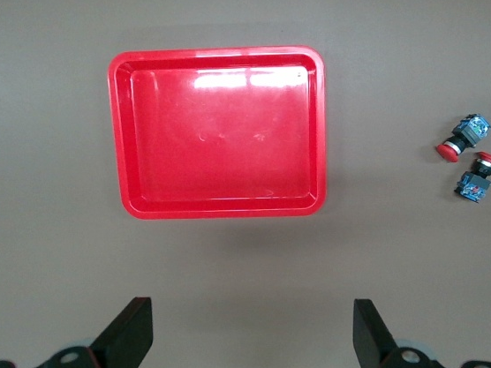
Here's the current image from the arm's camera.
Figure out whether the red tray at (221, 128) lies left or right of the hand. Left.
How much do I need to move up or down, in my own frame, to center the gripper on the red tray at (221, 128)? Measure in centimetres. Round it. 11 centimeters up.
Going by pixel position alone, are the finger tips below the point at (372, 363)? No.
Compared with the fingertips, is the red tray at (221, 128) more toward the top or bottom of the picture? Top.
